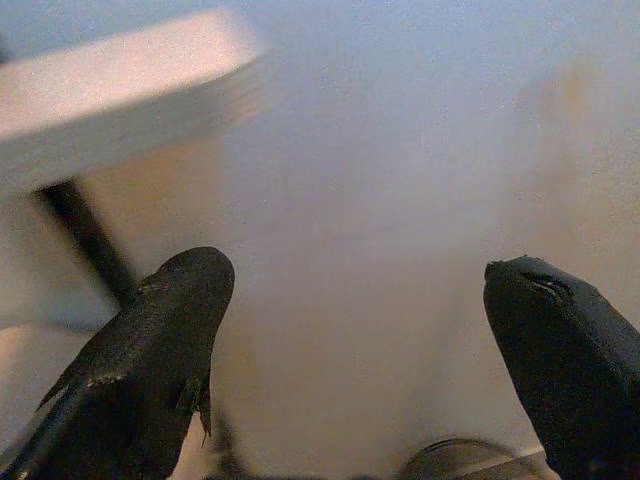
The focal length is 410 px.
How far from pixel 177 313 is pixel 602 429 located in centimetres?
7.0

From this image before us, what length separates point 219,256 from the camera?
0.322 feet

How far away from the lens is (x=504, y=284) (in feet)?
0.297

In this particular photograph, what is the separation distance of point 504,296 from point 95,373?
3.15 inches

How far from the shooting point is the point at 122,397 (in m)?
0.060

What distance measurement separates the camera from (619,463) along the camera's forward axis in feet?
0.198

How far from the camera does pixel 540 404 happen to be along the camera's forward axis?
0.257 feet

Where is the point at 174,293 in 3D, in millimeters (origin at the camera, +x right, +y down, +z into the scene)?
(-27, 10, 75)

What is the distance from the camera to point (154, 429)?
0.219 feet

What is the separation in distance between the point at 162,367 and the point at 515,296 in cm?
7.0

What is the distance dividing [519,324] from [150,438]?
7.3 cm

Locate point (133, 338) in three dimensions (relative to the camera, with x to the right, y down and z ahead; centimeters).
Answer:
(-3.0, 1.5, 6.4)

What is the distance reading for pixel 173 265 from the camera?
8.7 centimetres

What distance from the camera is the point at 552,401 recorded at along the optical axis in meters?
0.074

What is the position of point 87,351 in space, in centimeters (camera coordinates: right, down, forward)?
(-3.6, 1.7, 6.3)

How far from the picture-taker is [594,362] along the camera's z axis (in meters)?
0.064

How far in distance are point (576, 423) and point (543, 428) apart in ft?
0.035
